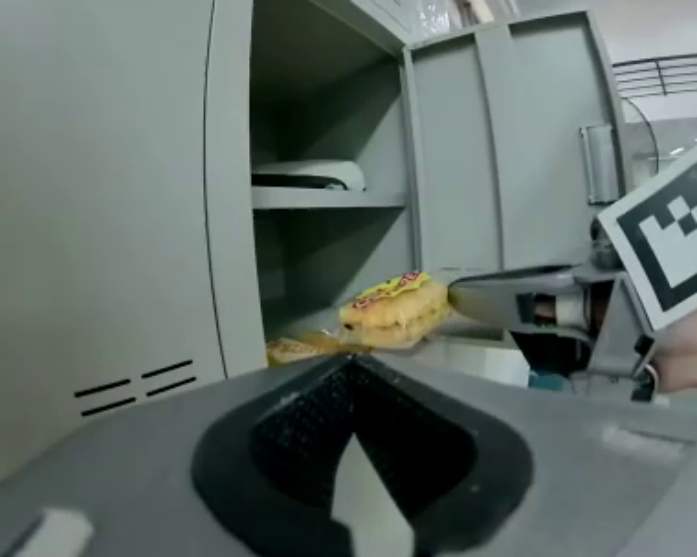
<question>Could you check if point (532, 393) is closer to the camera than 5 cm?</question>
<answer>no</answer>
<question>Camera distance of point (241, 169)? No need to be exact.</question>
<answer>roughly 16 cm</answer>
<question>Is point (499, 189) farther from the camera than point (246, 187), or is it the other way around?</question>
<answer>point (499, 189)</answer>
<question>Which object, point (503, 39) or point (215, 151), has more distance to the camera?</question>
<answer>point (503, 39)</answer>
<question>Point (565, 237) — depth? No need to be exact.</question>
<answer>roughly 27 cm</answer>
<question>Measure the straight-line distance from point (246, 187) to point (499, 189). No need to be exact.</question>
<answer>roughly 28 cm</answer>
